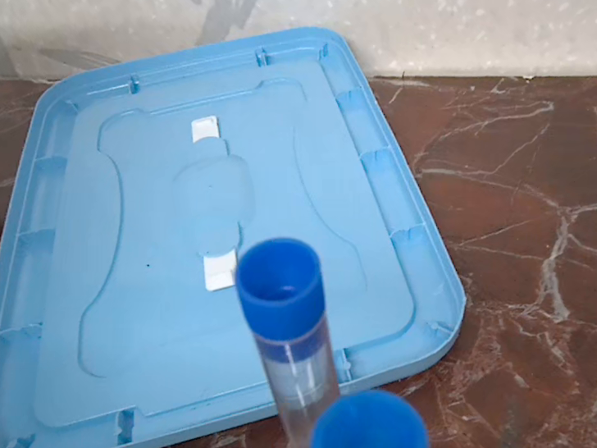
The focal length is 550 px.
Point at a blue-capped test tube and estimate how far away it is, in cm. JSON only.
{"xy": [278, 282], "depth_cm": 10.3}
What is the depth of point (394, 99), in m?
0.43
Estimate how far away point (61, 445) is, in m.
0.26
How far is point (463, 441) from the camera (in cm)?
25.4
